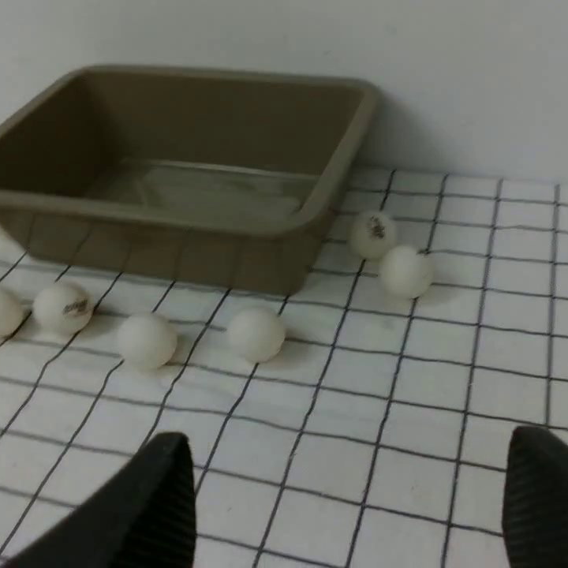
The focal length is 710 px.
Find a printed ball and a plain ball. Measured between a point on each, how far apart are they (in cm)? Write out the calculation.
Printed ball: at (61, 306), depth ≈ 47.7 cm
Plain ball: at (148, 340), depth ≈ 45.1 cm
Offset across the image ≈ 6.8 cm
Depth offset = 47.7 - 45.1 = 2.6 cm
Total distance = √(offset across the image² + depth offset²) = √(6.8² + 2.6²) = 7.3 cm
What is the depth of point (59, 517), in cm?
39.1
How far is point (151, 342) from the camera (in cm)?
45.1
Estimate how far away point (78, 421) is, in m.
0.436
